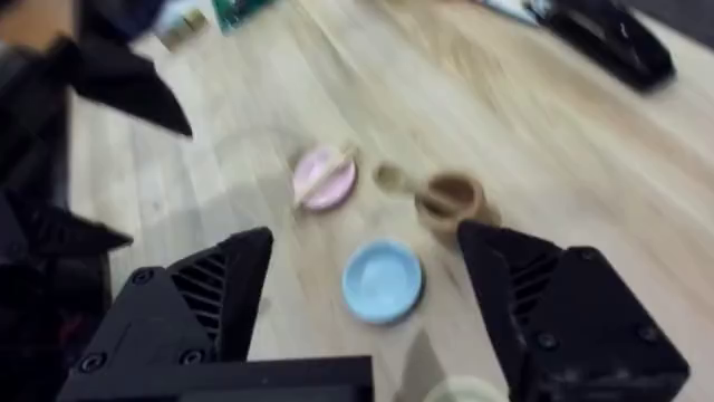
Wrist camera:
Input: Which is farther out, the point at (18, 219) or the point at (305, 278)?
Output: My answer is the point at (305, 278).
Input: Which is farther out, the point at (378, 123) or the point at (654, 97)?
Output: My answer is the point at (378, 123).
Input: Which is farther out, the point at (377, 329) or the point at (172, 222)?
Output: My answer is the point at (172, 222).
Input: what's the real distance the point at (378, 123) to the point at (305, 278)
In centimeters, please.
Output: Looks like 20.1 cm.
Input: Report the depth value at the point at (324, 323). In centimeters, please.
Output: Roughly 39.8 cm.
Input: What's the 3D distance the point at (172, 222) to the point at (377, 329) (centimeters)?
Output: It's about 32.9 cm.
